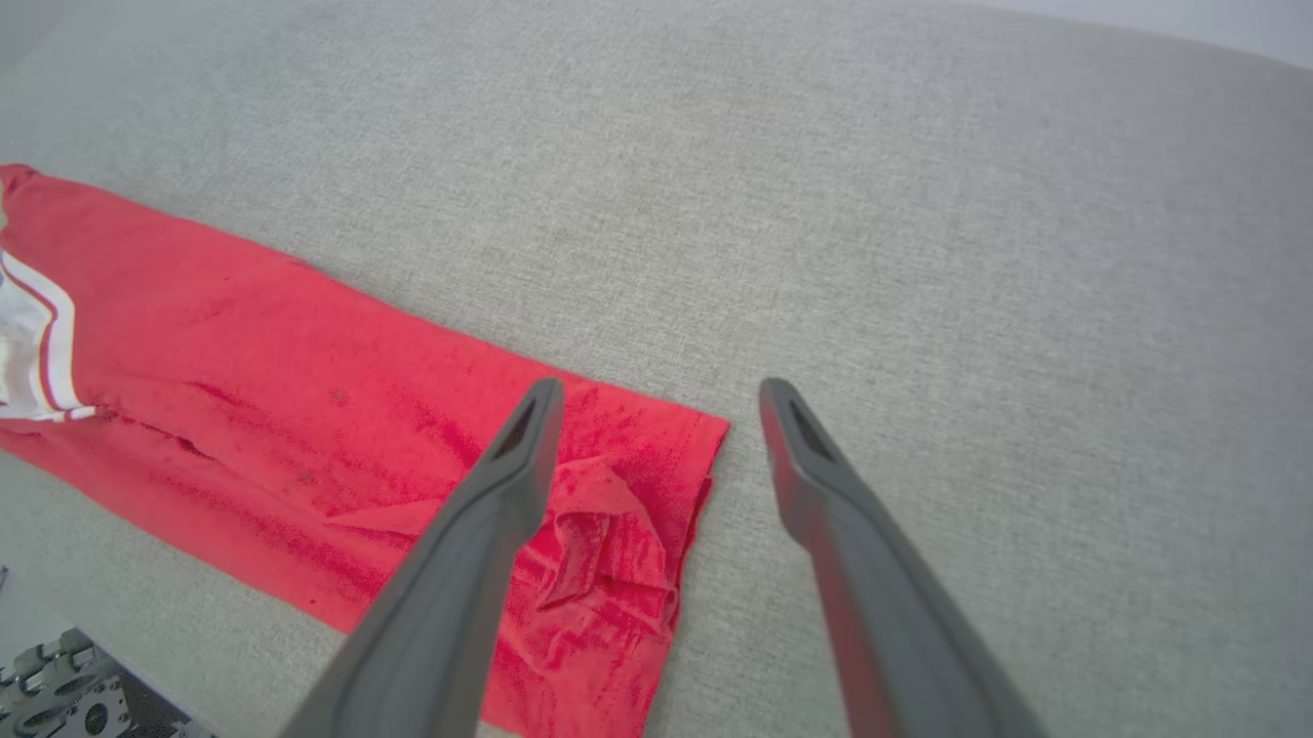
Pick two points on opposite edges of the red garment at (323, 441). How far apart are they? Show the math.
Physical size ≈ 12.9 cm
Endpoints: (267, 591), (377, 300)
Size in the image = √((377 - 267)² + (591 - 300)²) = 311 px
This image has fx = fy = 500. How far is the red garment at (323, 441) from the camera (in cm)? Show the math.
Distance from the camera = focal length · physical size / size in the image = 500 · 12.9 / 311 = 20.7 cm
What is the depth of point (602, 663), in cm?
16.8
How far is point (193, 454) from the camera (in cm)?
21.6
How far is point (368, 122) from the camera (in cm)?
29.4
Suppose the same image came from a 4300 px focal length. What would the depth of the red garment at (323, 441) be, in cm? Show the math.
Distance from the camera = focal length · physical size / size in the image = 4300 · 12.9 / 311 = 178.4 cm
